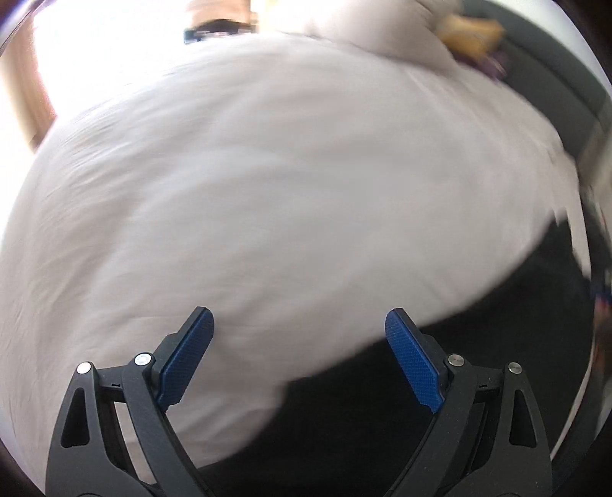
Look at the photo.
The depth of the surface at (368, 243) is 5.8 in.
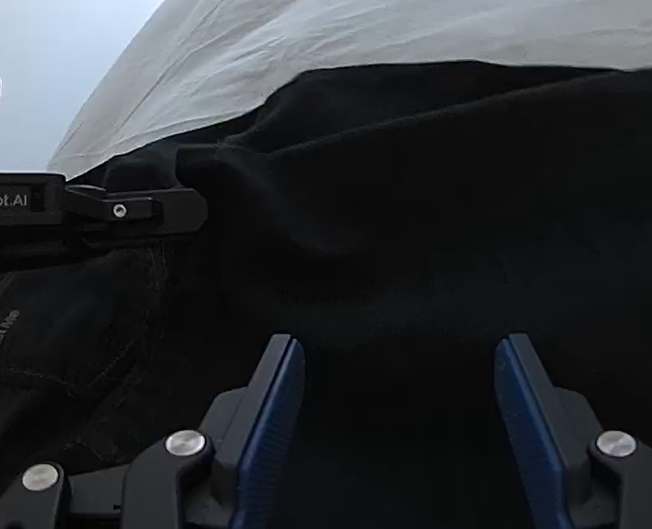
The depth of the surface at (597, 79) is 6.8 in.
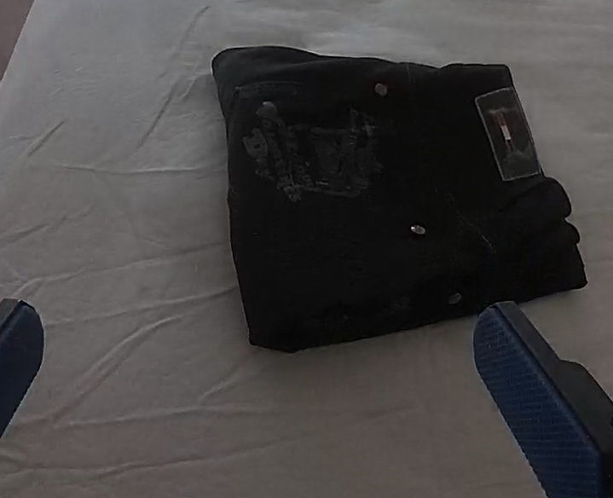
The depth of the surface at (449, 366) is 12.9 in.
